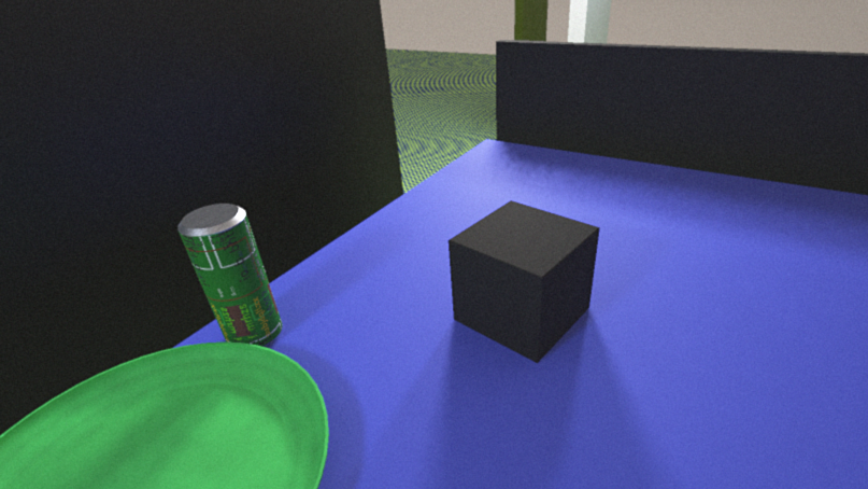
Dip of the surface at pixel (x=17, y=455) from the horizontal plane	24°
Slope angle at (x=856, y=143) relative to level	90°
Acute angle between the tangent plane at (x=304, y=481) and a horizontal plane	23°
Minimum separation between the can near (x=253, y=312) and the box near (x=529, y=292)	6.7 in
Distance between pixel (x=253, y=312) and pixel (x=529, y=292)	9.8 in
